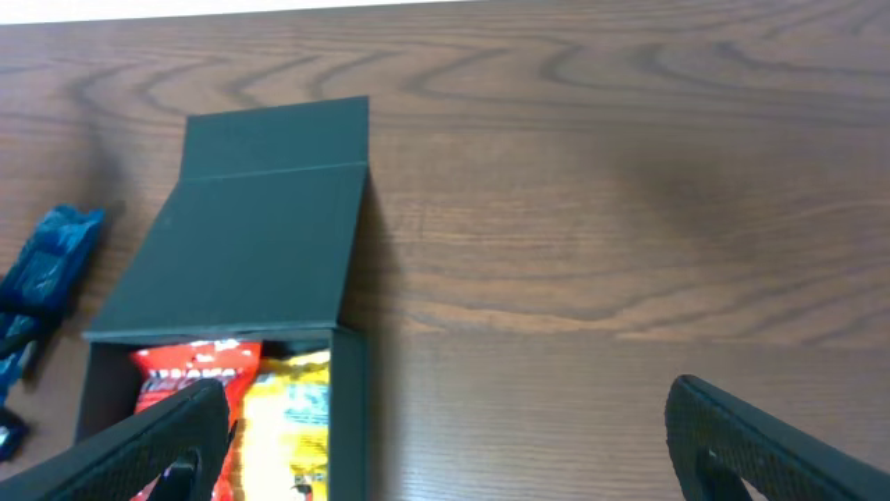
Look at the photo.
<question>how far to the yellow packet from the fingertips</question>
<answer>29.1cm</answer>
